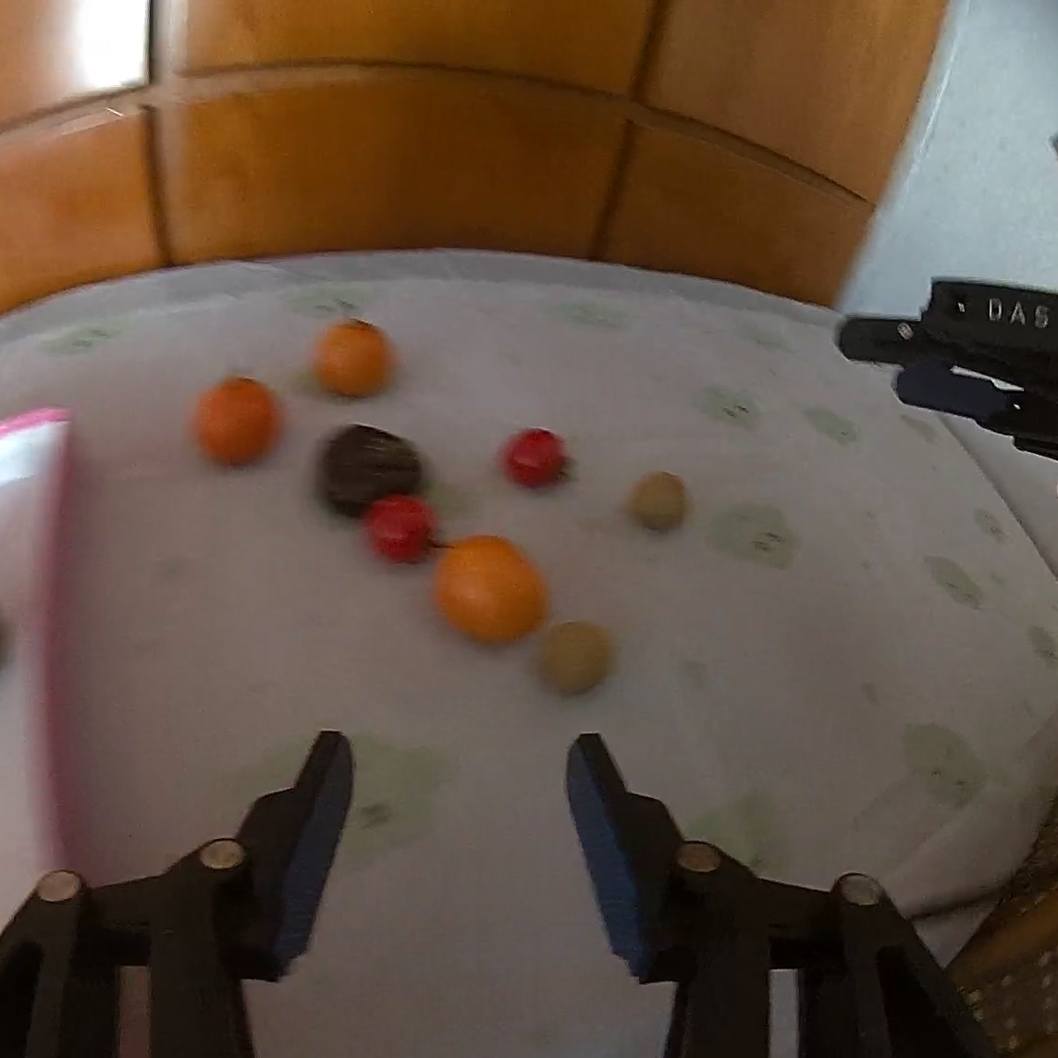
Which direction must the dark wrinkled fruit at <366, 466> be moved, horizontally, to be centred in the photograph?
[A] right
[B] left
[A]
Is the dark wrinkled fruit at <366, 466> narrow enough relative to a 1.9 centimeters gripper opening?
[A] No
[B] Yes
[A]
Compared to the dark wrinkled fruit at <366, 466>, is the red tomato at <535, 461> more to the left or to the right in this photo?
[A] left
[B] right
[B]
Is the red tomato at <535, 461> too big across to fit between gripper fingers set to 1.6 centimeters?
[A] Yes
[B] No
[A]
